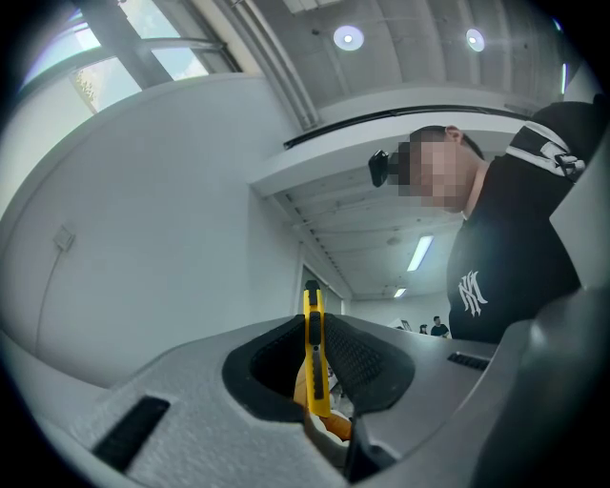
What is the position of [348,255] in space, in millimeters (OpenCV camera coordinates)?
(841, 246, 2904)

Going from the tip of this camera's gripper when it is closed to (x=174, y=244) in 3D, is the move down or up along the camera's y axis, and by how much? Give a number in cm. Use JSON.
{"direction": "up", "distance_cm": 5.1}

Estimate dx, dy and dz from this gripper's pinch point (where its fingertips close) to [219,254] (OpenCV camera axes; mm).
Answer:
(-657, 28, 856)

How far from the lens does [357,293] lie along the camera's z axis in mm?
5255

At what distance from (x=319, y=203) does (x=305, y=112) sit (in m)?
2.233

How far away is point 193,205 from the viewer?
0.800 m

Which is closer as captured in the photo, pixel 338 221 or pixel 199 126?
pixel 199 126

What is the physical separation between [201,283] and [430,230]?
2976 mm

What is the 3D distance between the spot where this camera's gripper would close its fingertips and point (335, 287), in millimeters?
4087

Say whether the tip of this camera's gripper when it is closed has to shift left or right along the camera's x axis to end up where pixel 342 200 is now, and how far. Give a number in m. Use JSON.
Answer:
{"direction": "right", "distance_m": 0.431}

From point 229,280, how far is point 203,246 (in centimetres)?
32.5

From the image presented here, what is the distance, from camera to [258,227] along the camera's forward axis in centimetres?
140.1

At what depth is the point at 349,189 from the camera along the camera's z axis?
1575mm

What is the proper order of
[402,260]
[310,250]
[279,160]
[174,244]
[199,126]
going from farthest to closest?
[402,260] → [310,250] → [279,160] → [199,126] → [174,244]

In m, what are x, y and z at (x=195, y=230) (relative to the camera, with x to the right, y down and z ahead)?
(-0.739, -0.092, 0.812)

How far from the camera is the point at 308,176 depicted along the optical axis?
1206mm

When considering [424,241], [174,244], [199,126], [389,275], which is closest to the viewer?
[174,244]

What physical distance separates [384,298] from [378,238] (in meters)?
3.884

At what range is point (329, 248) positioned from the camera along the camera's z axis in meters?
2.747

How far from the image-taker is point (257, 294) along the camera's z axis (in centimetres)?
126.6

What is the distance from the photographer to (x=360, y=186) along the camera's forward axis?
152.1cm

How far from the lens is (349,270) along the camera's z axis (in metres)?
3.542

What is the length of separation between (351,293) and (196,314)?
5.321 metres

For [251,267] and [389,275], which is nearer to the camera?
[251,267]

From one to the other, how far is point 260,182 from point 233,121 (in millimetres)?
769

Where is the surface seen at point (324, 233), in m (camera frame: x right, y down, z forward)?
(0.281, -0.167, 2.369)

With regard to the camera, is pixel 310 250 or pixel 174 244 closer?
pixel 174 244
